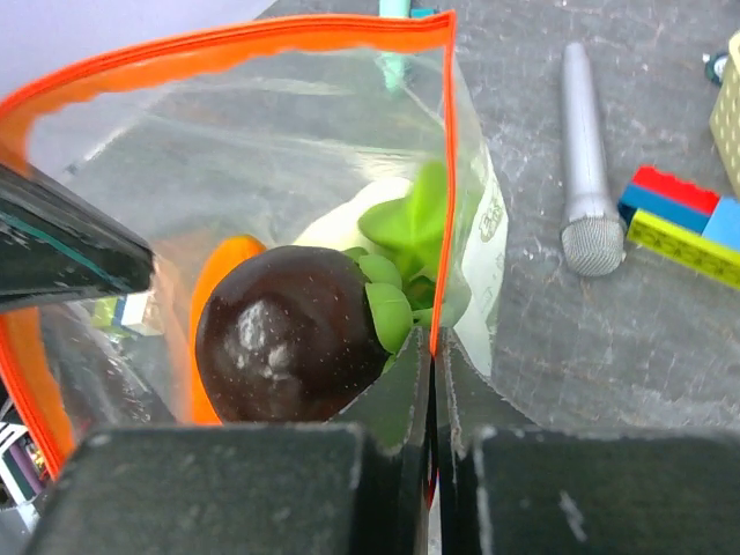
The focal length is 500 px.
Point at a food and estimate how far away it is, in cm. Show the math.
Location: (289, 353)
Opposite edges: (196, 363), (370, 314)
Size in the image = √((370 - 196)² + (363 - 314)²) = 181 px
Physical size ≈ 5.2 cm
Distance = focal length · physical size / size in the image = 500 · 5.2 / 181 = 14.4 cm
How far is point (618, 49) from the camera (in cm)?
48.7
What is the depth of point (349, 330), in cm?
14.2
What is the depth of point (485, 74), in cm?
50.2
